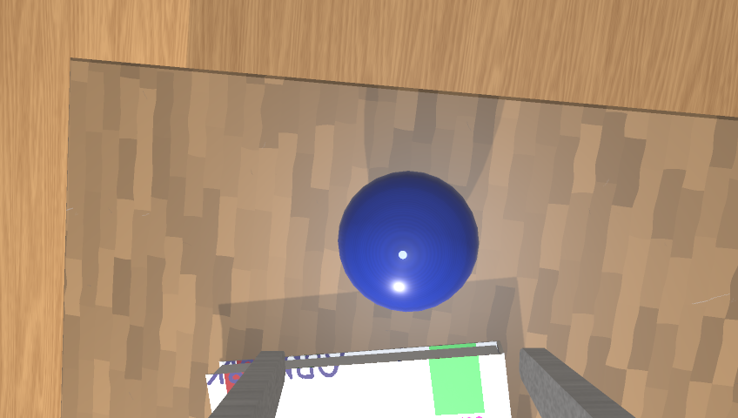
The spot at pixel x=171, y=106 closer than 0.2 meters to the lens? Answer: Nope
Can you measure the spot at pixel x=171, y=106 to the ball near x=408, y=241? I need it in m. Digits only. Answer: 0.166
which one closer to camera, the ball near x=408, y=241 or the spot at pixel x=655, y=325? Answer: ball near x=408, y=241
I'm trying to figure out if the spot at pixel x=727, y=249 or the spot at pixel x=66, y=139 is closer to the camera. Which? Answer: spot at pixel x=727, y=249
